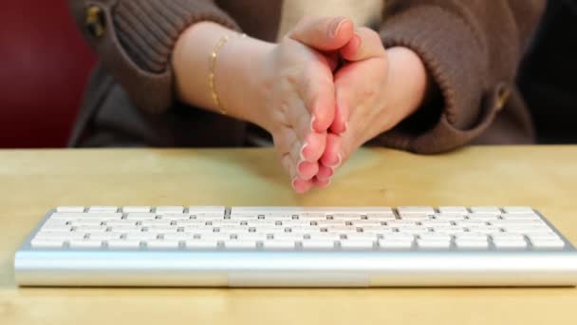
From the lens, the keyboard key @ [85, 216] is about 60 centimeters away.
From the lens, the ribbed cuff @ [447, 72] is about 76 centimeters away.
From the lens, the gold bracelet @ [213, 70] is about 76 centimeters away.
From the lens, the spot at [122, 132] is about 89 centimeters away.
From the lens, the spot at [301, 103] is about 65 centimeters away.
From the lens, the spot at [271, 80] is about 68 centimeters away.
